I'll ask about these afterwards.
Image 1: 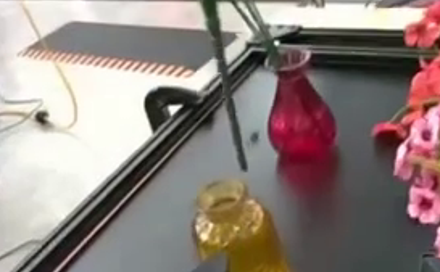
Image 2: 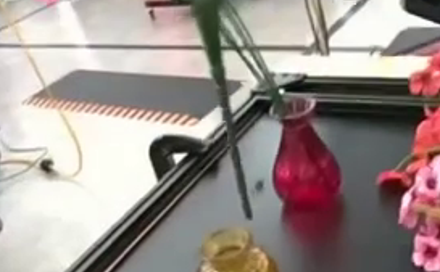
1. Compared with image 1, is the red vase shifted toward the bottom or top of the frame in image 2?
bottom
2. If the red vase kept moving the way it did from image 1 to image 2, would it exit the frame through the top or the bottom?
the bottom
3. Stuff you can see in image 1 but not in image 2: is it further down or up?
down
